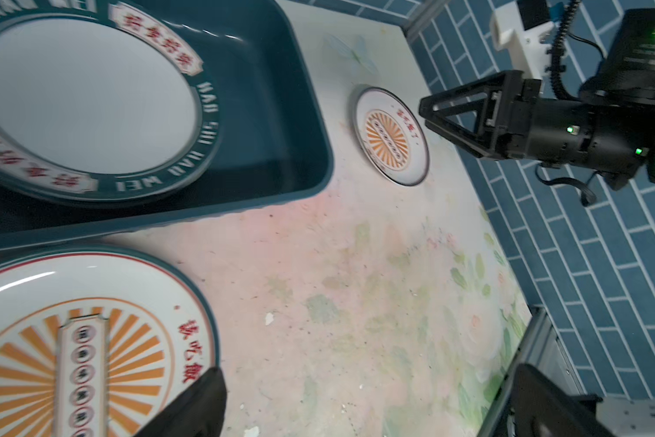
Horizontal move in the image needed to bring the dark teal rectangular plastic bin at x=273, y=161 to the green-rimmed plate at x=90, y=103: left.
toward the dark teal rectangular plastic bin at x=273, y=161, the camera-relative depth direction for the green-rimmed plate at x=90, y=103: farther
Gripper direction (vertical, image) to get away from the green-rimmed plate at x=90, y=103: down.
